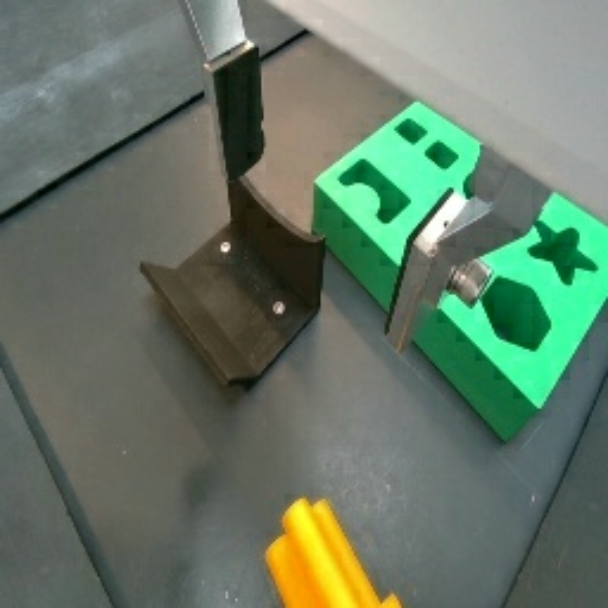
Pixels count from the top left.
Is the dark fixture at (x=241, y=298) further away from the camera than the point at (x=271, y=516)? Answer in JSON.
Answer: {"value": true}
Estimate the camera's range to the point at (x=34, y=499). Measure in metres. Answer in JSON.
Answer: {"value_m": 0.247}
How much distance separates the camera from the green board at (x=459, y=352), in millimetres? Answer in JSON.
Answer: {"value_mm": 290}
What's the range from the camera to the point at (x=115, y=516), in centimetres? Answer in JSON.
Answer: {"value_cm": 26.2}
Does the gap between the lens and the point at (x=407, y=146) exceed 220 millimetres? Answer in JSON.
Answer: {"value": true}
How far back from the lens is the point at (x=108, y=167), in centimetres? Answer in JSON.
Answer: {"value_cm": 42.5}
